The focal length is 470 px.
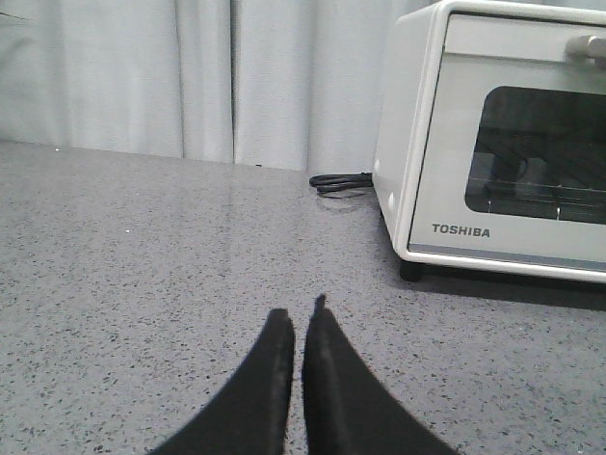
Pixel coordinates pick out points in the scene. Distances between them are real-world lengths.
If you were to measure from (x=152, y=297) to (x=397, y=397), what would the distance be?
0.568ft

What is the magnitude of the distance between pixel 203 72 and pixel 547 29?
1.471 feet

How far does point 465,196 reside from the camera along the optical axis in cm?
33.8

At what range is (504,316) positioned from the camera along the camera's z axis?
0.338m

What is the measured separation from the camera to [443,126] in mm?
324

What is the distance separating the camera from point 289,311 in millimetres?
323

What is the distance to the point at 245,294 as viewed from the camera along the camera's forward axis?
0.339m

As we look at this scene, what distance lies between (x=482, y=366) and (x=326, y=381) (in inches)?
9.07

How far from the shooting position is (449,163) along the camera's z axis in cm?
33.2

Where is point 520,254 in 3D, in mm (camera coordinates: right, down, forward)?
(157, 20, 345)

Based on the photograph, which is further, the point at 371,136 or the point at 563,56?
the point at 371,136

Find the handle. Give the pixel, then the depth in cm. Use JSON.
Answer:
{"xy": [591, 46], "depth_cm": 28.1}

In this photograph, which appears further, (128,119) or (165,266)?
(128,119)

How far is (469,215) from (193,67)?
17.60 inches

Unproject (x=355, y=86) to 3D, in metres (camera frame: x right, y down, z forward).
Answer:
(0.072, -0.192, 0.639)

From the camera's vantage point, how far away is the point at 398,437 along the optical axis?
0.066 meters

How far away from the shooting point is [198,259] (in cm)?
38.3

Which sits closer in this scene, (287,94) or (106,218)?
(106,218)
